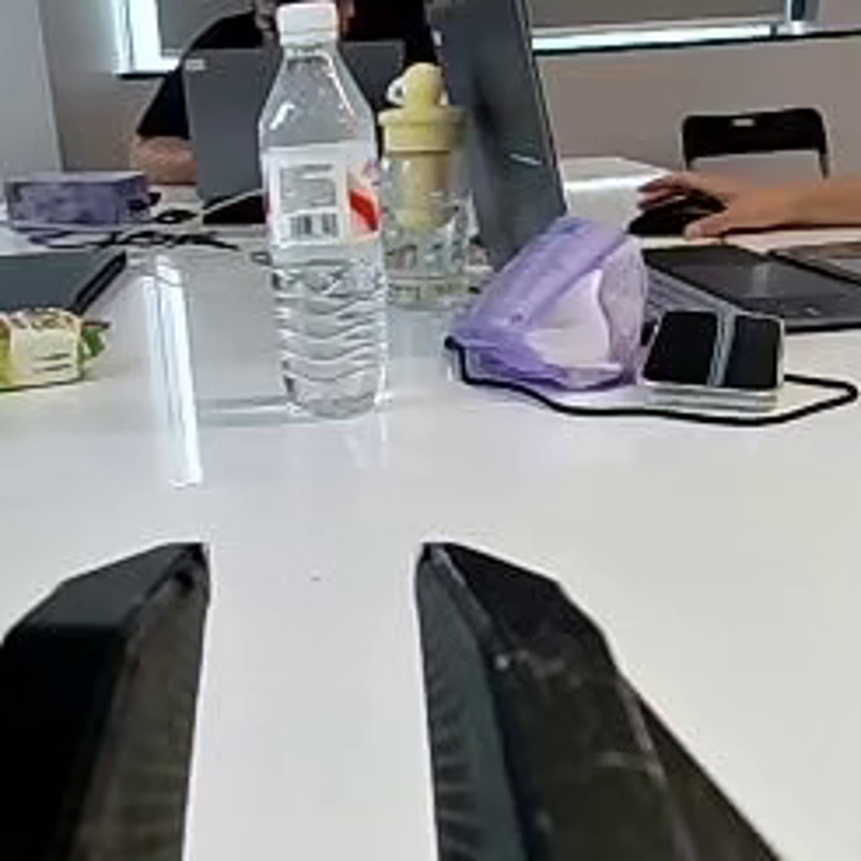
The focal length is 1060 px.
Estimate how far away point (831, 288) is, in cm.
83.6
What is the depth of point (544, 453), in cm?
55.3
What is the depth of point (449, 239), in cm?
85.3
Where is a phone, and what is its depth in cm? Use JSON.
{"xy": [722, 362], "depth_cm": 61.8}
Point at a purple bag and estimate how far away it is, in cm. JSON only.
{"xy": [558, 320], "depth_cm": 63.0}
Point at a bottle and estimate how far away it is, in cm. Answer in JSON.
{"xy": [316, 127], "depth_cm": 55.3}
